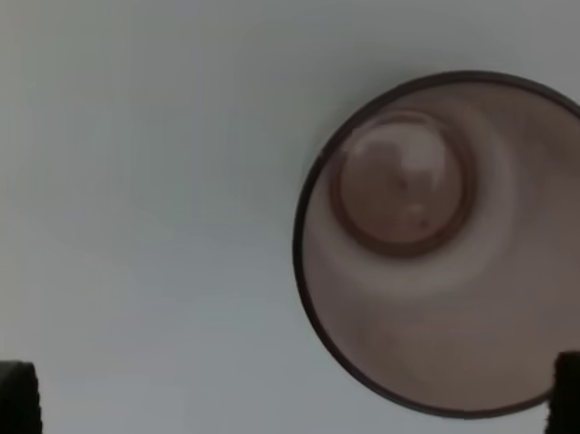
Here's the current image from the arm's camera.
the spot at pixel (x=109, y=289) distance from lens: 271 mm
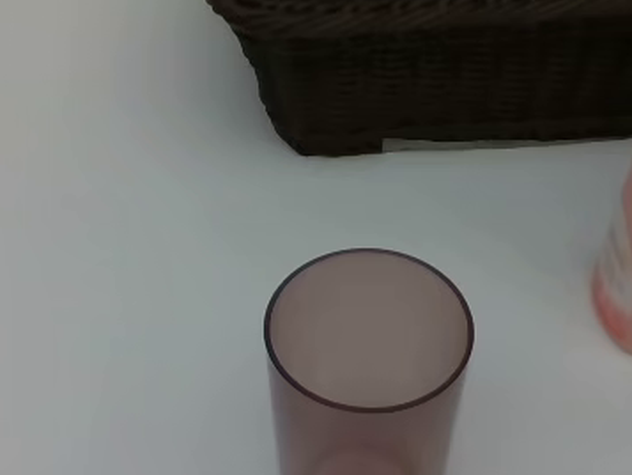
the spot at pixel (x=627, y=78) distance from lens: 525 mm
